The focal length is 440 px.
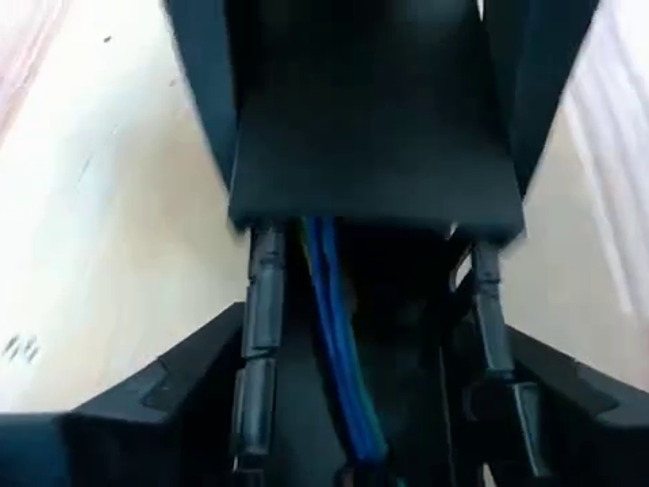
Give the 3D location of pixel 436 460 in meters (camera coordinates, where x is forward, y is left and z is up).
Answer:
(0.086, -0.022, -0.043)

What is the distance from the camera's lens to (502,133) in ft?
0.25

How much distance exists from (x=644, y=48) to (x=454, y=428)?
5.98 inches

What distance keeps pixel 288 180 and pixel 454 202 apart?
0.090 feet

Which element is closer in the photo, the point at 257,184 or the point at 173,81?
the point at 257,184

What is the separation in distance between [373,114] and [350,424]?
0.06 metres

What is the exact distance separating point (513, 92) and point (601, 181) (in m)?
0.07

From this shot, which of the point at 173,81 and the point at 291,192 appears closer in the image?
the point at 291,192

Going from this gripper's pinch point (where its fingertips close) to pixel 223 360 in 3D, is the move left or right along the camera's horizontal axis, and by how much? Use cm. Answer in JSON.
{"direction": "left", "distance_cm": 2.5}

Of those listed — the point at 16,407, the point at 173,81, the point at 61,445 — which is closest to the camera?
the point at 61,445

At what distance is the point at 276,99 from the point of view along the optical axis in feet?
0.25

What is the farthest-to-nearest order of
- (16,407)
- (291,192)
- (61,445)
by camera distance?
1. (16,407)
2. (291,192)
3. (61,445)

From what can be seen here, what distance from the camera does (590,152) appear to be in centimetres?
13.4

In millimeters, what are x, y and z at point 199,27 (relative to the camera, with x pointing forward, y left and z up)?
(73, 21, 37)

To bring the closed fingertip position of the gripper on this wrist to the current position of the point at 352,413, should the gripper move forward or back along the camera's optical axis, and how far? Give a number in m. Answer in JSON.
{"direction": "back", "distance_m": 0.031}

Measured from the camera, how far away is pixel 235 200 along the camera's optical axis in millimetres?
70

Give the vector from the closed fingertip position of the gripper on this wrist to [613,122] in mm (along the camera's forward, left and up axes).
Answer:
(29, -83, 58)

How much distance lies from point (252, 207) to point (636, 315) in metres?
0.10

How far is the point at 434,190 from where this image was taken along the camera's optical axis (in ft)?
0.24

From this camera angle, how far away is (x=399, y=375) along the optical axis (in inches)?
3.52

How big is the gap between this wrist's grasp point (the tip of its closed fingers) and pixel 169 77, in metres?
0.09

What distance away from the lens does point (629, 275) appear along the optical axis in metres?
0.12

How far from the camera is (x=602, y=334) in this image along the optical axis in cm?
11.1

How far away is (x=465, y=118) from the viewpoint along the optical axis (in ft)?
0.26

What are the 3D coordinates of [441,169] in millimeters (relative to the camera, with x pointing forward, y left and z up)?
(74, -20, 12)

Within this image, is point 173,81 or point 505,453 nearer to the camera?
point 505,453

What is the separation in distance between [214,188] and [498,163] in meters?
0.07
